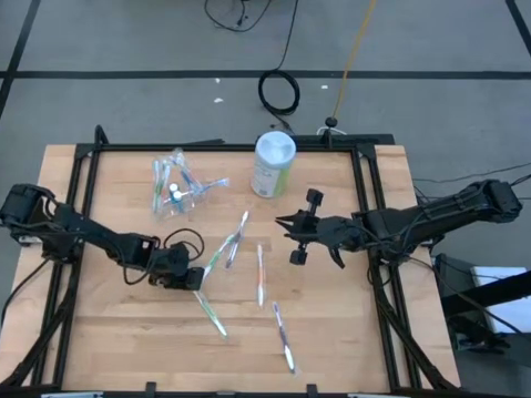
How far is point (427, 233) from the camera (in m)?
0.838
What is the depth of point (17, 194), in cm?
67.7
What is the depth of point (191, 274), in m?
0.895
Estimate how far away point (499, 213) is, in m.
0.687
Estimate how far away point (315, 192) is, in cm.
80.8
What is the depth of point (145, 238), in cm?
84.1
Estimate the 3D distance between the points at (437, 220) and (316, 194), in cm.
24.3
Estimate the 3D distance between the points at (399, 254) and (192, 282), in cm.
52.6
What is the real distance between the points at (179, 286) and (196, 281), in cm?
12.6
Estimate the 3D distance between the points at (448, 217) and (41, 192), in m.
0.817
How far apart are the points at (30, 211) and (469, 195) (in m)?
0.857
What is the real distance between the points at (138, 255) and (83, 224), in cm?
15.5
